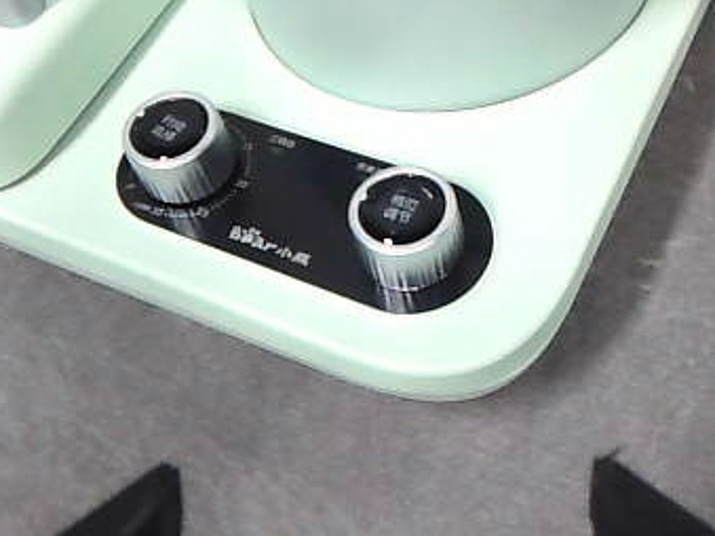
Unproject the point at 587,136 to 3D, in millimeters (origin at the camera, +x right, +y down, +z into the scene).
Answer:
(75, -43, 310)

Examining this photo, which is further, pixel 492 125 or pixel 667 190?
pixel 667 190

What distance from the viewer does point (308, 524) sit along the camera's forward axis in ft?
1.030

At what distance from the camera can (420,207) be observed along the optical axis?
0.928 feet

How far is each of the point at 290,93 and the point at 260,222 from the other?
0.058 meters

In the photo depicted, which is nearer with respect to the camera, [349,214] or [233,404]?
[349,214]

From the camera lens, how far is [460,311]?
283mm

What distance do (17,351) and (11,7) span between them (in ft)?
0.423

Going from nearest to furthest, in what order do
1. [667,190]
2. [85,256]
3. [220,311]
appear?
[220,311], [85,256], [667,190]

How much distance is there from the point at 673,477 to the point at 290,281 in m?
0.137

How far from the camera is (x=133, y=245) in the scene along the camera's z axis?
315mm

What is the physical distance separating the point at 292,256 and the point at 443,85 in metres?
0.076

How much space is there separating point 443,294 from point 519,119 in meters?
0.072

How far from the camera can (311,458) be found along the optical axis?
1.068 ft

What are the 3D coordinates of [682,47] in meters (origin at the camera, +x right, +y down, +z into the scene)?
(0.113, -0.077, 0.329)

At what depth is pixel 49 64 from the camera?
0.329 m

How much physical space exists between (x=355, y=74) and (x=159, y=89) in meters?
0.079

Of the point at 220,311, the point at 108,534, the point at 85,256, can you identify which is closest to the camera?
the point at 108,534

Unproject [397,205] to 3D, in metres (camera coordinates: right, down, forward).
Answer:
(0.012, -0.019, 0.285)

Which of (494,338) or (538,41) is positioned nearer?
(494,338)

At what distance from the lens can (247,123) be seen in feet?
1.095

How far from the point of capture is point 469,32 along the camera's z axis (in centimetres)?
29.4

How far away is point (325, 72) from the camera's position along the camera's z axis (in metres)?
0.329
